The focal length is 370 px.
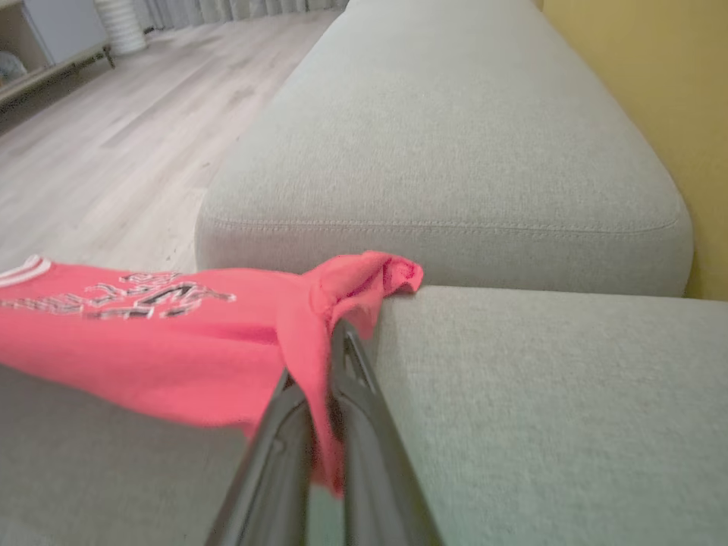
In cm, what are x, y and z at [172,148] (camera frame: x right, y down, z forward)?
(-72.3, -47.3, 137.5)

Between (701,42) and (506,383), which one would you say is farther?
(701,42)

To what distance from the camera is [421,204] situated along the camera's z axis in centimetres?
39.9

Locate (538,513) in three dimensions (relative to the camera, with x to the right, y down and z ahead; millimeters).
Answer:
(75, 104, 159)

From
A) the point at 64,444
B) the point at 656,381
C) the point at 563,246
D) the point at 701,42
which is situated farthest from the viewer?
the point at 701,42

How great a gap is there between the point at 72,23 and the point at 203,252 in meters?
2.594

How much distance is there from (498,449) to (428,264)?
234 mm

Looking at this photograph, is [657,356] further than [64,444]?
Yes

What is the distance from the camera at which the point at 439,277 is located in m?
0.397

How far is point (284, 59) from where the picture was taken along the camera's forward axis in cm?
206.2

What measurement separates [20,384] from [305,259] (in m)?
0.270

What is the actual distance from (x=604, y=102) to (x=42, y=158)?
1.898 m

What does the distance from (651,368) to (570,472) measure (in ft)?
0.297

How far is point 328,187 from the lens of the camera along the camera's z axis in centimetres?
42.2

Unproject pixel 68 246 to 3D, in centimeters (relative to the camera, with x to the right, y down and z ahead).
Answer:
(-83.6, -7.8, 97.4)

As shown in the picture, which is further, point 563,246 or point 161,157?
point 161,157

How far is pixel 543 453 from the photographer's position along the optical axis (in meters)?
0.181

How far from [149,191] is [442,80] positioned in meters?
0.992

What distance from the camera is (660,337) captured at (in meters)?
0.243

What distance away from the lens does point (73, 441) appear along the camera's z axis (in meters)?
0.183

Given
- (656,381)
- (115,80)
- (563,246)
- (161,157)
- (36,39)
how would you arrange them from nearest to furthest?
1. (656,381)
2. (563,246)
3. (161,157)
4. (36,39)
5. (115,80)

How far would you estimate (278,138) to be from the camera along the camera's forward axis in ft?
1.653

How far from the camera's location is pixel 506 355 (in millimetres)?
229
